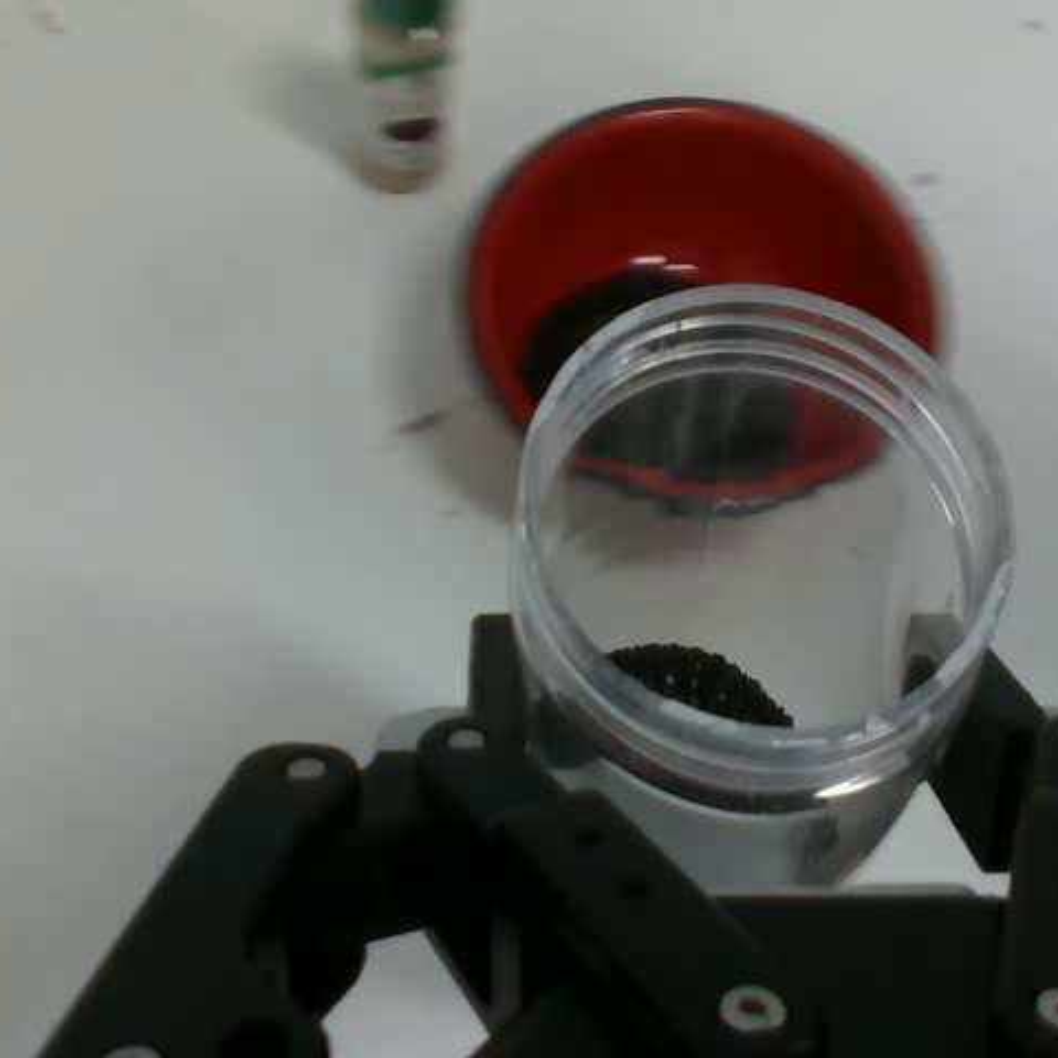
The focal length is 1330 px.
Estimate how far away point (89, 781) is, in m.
0.409
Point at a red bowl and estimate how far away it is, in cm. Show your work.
Location: (732, 192)
Edge pixels: (469, 285), (898, 206)
Span in pixels = √((898 − 469)² + (285 − 206)²) = 436 px
True span ≈ 14.4 cm
Depth = focal length × true span ÷ span in pixels = 1330 × 14.4 ÷ 436 = 43.9 cm
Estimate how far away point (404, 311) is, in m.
0.483
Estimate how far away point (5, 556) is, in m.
0.436
